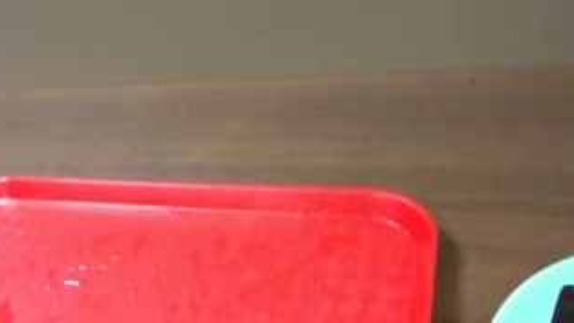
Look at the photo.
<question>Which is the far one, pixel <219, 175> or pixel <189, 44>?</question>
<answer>Pixel <189, 44>.</answer>
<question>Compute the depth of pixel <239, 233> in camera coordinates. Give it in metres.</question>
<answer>0.424 m.</answer>
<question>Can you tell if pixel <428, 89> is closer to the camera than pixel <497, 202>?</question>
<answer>No.</answer>
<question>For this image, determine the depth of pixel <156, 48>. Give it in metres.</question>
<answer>0.682 m.</answer>
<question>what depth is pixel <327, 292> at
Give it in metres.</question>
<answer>0.366 m.</answer>
